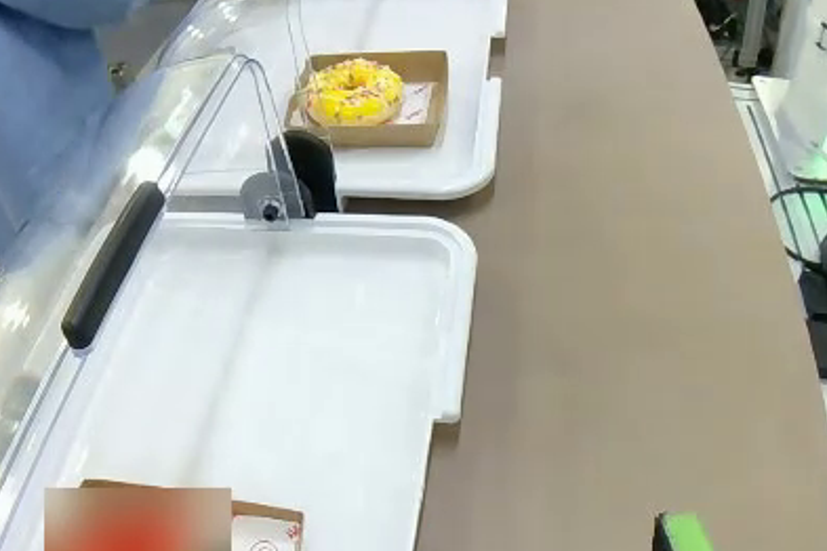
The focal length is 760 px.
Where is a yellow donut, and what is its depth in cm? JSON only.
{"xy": [360, 91], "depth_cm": 70.7}
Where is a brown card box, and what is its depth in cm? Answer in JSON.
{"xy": [421, 66], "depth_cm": 78.1}
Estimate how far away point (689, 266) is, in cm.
58.5
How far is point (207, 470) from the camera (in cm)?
45.1
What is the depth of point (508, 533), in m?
0.430
